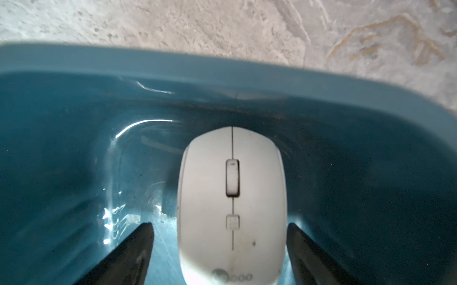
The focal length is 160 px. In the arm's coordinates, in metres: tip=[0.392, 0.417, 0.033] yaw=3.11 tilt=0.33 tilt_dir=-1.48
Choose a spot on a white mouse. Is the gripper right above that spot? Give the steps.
White mouse: pixel (221, 163)
Where the gripper would land: (220, 231)
Error right in the image ≈ 0.001 m
Error up in the image ≈ 0.044 m
Image right, in the arm's axes = (cos(yaw), sin(yaw)) = (cos(3.11), sin(3.11)) = (-1.000, 0.032)
Image up, in the arm's axes = (-sin(yaw), cos(yaw)) = (-0.032, -1.000)
Move = error right · image right + error up · image up = 0.001 · (-1.000, 0.032) + 0.044 · (-0.032, -1.000) = (-0.002, -0.044) m
New position = tip + move = (0.392, 0.417) + (-0.002, -0.044) = (0.390, 0.373) m
Length of the move = √((-0.002)² + (-0.044)²) = 0.044 m
Lined up (within 0.02 m)? 0.044 ≥ 0.02, so no
